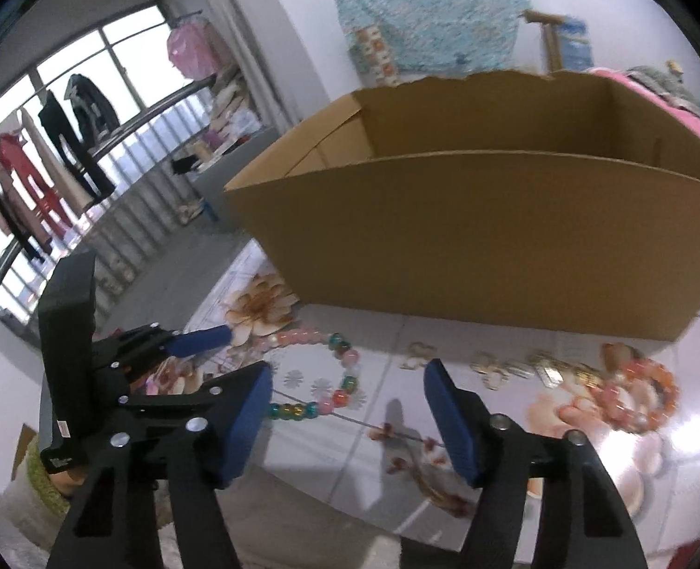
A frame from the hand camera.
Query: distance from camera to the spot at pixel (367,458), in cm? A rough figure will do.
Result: 13cm
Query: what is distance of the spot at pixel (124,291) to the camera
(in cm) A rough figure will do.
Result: 181cm
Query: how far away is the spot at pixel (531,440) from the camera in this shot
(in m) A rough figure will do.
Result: 0.06m
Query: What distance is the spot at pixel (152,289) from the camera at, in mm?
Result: 1592mm
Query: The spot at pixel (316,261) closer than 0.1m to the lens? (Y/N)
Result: N
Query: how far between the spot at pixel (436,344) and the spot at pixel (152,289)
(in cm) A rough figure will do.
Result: 199cm
